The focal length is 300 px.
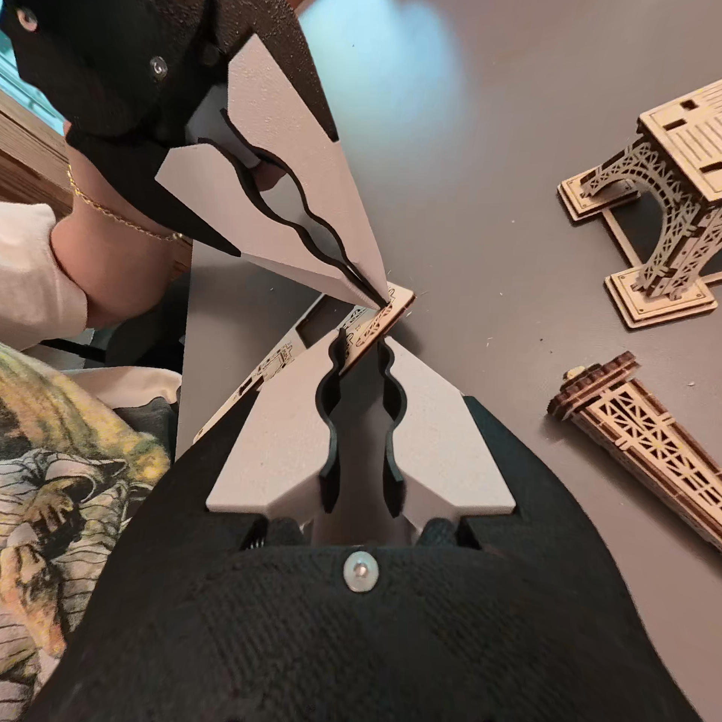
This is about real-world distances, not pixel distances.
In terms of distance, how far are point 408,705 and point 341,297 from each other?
12.5 centimetres

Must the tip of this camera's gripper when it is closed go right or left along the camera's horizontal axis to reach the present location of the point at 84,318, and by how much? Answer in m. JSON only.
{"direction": "left", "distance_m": 0.268}

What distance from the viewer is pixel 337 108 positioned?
301mm

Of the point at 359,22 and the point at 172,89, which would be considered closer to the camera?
the point at 172,89

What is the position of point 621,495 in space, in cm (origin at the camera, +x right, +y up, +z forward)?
(8.9, -4.6, 10.4)

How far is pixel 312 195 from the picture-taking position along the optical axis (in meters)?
0.118

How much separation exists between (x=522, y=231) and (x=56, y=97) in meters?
0.198

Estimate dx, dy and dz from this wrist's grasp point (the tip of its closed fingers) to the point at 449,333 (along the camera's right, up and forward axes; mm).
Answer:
(45, 0, 3)

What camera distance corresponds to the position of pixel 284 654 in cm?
4.1

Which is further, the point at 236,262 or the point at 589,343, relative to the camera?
the point at 236,262

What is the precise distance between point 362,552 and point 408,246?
6.92 inches

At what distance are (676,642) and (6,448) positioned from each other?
34.5 centimetres

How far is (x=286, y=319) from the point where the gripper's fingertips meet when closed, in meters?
0.088

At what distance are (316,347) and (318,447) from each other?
49 millimetres

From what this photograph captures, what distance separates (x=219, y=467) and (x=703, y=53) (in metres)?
0.271

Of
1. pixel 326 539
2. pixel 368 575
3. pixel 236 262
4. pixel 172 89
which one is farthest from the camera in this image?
pixel 236 262

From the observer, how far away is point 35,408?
0.222m

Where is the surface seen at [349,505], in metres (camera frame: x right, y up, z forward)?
(-0.005, -0.070, 0.148)

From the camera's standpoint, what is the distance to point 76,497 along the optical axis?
0.705 ft

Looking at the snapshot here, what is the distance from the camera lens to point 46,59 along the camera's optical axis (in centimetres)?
10.2

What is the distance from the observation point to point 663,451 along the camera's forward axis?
0.088 m

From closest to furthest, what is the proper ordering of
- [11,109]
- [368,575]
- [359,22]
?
[368,575], [359,22], [11,109]

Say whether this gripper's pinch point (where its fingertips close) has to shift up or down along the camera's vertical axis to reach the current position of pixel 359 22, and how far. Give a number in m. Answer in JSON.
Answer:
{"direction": "up", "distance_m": 0.376}

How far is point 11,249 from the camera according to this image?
250mm

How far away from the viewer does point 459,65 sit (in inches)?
9.11

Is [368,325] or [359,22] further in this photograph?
[359,22]

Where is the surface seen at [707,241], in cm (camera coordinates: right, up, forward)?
(11.3, 3.9, 9.9)
